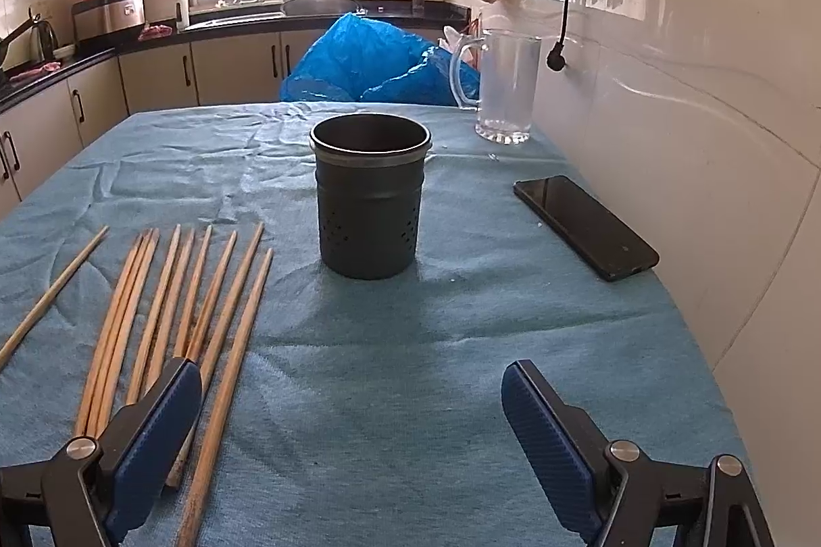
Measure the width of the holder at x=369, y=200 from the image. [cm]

About 7.1 centimeters, judging by the image.

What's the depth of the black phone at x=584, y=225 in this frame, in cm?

About 34.4 centimeters.

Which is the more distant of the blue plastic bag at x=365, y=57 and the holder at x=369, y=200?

The blue plastic bag sits farther back.

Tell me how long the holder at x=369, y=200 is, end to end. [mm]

It's about 125 millimeters long.

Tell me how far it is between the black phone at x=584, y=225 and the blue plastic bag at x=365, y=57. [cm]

Best guess: 67.3 centimeters.

